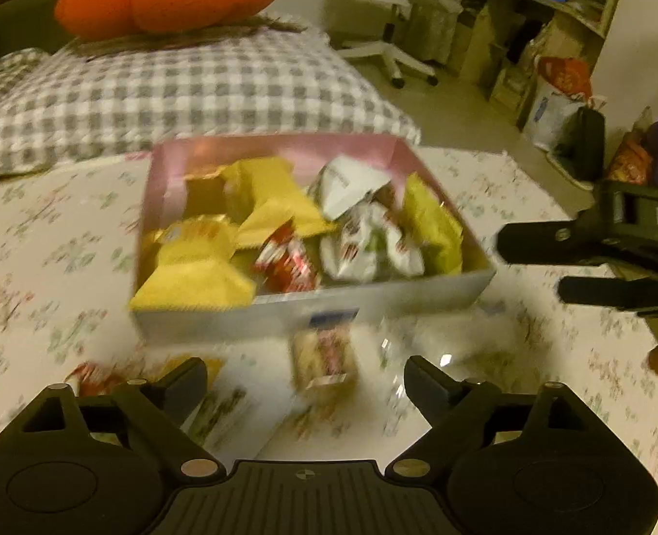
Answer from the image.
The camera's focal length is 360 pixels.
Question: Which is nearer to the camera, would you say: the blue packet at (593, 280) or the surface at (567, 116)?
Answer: Blue packet not found

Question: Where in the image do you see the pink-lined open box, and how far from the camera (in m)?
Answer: (189, 168), 0.33 metres

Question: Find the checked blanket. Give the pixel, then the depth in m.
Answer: (160, 86), 0.34 metres

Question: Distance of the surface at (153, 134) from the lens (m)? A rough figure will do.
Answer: 0.35

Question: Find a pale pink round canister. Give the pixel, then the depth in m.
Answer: Not in the image

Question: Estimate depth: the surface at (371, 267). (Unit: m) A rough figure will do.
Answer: 0.25

